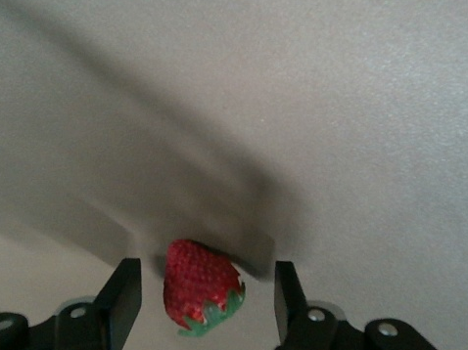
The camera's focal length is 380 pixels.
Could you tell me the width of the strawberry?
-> 1.3 inches
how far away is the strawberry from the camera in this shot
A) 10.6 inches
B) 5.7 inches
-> B)
